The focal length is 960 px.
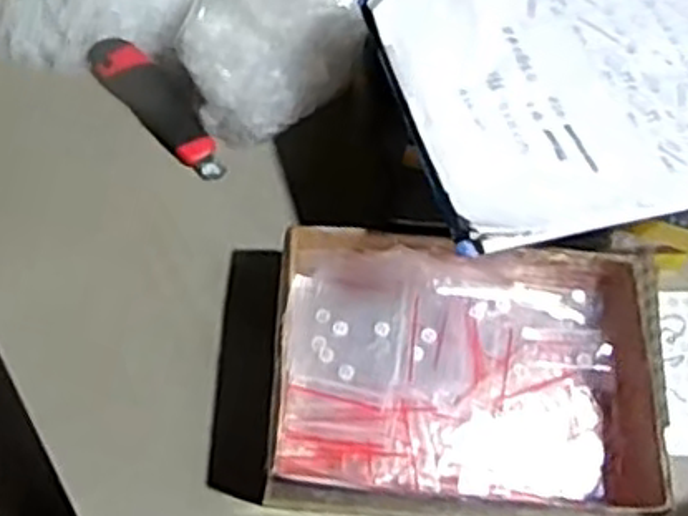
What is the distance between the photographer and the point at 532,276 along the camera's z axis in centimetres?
70.5

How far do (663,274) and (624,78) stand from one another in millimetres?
207

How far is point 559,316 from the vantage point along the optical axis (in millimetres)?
698

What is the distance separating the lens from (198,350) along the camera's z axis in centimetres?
69.6

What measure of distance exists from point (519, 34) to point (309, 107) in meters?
0.189

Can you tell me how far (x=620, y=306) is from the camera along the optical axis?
69.1 cm

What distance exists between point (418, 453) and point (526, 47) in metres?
0.279

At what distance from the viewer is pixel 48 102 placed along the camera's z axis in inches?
30.06

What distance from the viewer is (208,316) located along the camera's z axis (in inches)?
27.92

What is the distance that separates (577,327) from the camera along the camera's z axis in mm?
707

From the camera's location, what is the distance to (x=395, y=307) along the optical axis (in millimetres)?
683

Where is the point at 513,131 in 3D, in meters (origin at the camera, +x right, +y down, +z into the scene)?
(0.109, -0.082, 0.622)

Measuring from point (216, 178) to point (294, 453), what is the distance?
0.225 meters

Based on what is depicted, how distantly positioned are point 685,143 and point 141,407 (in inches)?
15.84

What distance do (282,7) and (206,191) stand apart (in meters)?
0.158

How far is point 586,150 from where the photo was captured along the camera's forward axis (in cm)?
61.9

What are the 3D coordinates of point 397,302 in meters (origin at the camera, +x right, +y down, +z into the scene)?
(0.036, 0.030, 0.685)

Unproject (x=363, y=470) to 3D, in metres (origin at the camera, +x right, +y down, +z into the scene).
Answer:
(0.012, 0.134, 0.639)
